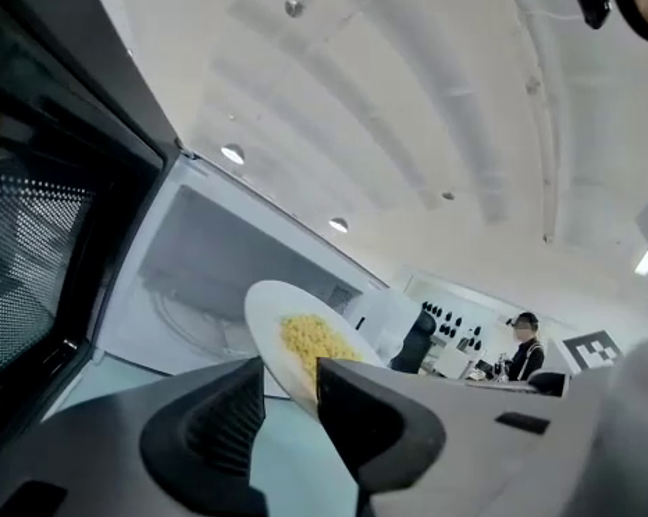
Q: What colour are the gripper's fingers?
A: The gripper's fingers are black.
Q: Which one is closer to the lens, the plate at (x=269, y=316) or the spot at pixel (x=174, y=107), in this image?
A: The plate at (x=269, y=316).
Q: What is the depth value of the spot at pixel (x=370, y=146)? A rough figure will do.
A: 3.8 m.
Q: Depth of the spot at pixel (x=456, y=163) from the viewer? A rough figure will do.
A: 3.2 m.
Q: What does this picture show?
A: A gripper is holding a white plate of yellow food in front of an open microwave, with a person in a dark cap in the background of a bright room.
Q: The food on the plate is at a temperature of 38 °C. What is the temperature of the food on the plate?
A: 38 °C
